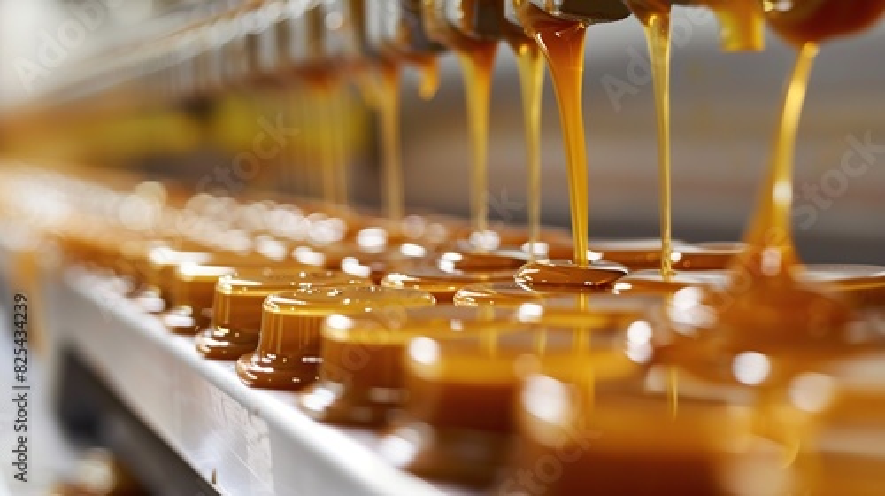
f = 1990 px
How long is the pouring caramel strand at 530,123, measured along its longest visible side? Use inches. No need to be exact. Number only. 2
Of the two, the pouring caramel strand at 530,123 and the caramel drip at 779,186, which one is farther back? pouring caramel strand
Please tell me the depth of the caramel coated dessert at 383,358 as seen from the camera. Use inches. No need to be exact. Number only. 14
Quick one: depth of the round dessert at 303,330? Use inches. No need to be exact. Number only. 16
